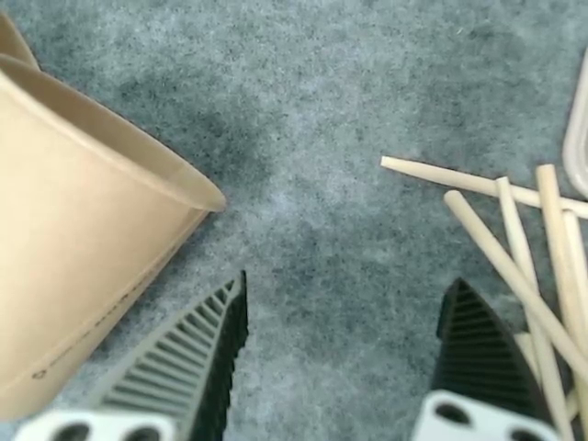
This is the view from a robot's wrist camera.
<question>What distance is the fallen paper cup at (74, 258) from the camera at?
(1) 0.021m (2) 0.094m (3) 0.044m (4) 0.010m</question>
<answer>2</answer>
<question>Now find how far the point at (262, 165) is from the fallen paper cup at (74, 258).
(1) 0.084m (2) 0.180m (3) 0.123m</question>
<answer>1</answer>
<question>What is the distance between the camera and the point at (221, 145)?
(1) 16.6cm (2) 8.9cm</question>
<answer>1</answer>
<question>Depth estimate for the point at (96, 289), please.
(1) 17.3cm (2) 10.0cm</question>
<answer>2</answer>
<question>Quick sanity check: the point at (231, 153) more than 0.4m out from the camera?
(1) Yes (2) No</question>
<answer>2</answer>
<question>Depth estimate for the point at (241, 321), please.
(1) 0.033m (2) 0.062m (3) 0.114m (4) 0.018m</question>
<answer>3</answer>
